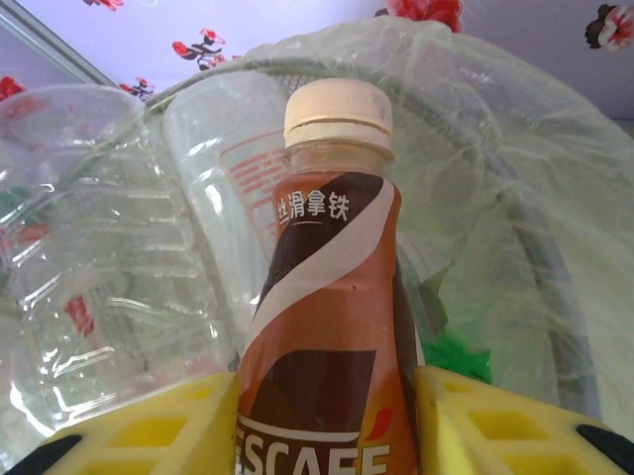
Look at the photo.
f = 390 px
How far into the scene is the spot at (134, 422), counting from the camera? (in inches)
About 2.7 inches
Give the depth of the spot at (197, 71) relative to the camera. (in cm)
About 57.6 centimetres
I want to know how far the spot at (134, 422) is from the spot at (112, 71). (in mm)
About 760 millimetres
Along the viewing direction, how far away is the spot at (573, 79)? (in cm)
About 36.3 centimetres
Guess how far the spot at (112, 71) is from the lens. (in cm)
About 67.1 centimetres
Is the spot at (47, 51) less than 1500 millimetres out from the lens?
Yes
